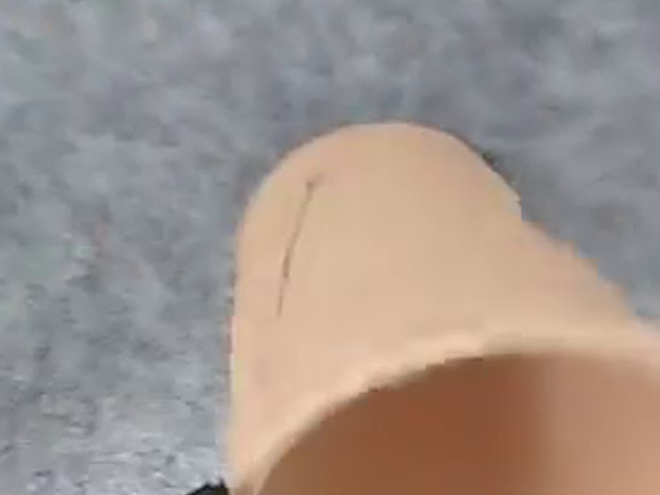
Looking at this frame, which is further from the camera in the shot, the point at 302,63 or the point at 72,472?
the point at 72,472

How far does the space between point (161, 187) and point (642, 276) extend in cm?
9.4

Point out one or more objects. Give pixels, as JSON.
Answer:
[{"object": "paper cup", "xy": [484, 474]}]

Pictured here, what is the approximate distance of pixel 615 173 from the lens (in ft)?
0.67

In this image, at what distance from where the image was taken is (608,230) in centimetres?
20.8

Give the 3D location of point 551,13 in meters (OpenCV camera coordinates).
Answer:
(0.039, -0.041, 0.195)

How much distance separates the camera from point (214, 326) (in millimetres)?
216

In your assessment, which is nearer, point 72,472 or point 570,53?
point 570,53

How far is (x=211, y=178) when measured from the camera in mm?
206

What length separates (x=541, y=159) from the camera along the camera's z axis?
0.669ft

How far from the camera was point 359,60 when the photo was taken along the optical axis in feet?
0.65

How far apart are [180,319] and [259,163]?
1.42 inches

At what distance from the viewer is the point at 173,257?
21.1 cm

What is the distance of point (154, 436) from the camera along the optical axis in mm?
224

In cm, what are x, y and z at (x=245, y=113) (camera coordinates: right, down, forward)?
(-1.6, -2.5, 20.2)

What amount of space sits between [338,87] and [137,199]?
44 mm
